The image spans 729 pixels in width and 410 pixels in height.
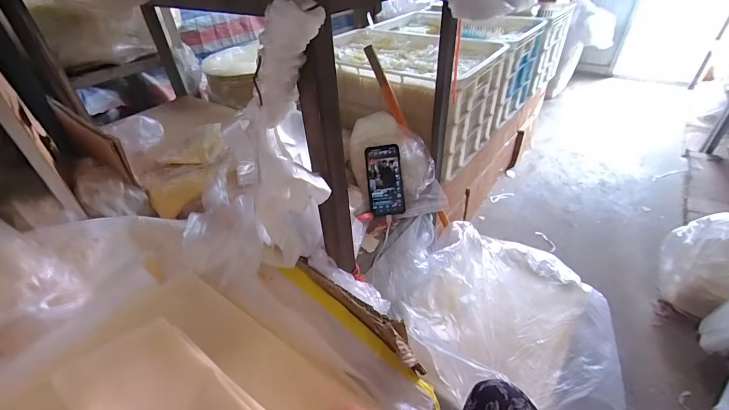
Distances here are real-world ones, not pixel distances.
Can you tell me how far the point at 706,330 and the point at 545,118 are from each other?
5.150 feet

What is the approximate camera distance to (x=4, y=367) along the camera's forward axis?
479mm

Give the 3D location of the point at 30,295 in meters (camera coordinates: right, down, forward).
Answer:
(-0.494, 0.134, 0.495)

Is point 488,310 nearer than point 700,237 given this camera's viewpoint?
Yes

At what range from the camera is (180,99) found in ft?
4.449

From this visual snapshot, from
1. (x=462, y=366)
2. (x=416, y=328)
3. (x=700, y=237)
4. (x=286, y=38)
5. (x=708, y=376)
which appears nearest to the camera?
(x=286, y=38)

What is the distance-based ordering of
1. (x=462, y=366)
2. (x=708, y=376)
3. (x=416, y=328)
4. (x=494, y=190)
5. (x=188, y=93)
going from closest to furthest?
(x=462, y=366)
(x=416, y=328)
(x=708, y=376)
(x=188, y=93)
(x=494, y=190)

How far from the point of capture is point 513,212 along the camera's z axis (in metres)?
1.522

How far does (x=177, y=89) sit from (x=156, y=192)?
0.710 metres

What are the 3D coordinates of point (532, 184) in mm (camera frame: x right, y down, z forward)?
(817, -98, 1627)

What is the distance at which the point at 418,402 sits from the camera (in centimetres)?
47.2

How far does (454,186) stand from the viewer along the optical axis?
47.14 inches

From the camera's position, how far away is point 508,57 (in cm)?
104.7

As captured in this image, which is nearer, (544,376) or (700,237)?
(544,376)

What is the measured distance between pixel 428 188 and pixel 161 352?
1.875 ft

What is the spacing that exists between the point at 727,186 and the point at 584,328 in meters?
1.190

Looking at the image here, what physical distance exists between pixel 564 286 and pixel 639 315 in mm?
418

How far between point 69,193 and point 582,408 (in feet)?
3.763

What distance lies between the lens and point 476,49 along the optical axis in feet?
3.440

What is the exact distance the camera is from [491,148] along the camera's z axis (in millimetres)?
1381

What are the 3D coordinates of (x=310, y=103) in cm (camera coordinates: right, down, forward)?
(-6.5, -12.2, 40.3)

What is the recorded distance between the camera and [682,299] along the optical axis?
1005mm
